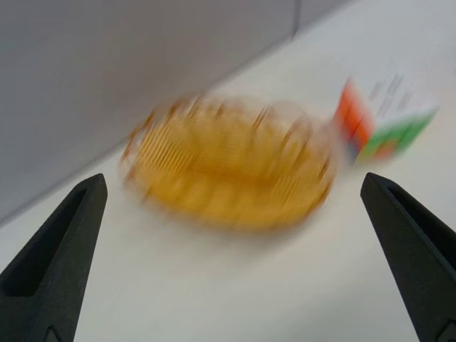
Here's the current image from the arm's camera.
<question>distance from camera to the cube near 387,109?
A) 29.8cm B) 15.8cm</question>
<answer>A) 29.8cm</answer>
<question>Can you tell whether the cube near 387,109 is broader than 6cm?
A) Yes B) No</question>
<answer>A) Yes</answer>
